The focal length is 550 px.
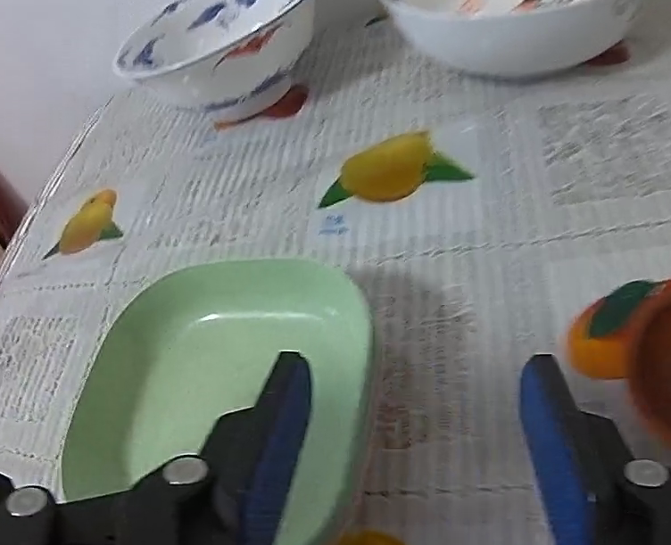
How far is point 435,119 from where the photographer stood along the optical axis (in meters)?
0.340

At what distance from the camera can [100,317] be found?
0.330 meters

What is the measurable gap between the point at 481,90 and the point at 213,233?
20.1 centimetres

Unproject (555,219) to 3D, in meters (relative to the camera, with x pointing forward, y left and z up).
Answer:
(0.259, -0.110, 0.026)

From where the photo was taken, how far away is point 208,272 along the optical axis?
0.265 meters

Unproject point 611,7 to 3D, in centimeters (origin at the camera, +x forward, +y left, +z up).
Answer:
(26.6, -15.9, 15.6)

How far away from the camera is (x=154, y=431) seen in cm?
24.8

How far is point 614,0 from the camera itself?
10.27 inches

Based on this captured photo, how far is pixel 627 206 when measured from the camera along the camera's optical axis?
247 millimetres

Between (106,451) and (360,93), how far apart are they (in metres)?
0.296

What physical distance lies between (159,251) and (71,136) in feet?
1.315

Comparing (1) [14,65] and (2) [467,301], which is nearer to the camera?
(2) [467,301]

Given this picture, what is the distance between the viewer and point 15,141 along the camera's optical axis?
2.155 ft

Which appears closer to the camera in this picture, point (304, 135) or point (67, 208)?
point (304, 135)

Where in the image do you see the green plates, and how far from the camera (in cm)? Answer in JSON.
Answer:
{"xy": [219, 370], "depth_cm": 25.5}

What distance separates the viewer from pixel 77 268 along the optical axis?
14.70 inches

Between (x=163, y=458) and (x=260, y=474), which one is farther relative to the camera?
(x=163, y=458)

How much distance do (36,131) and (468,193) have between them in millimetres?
607
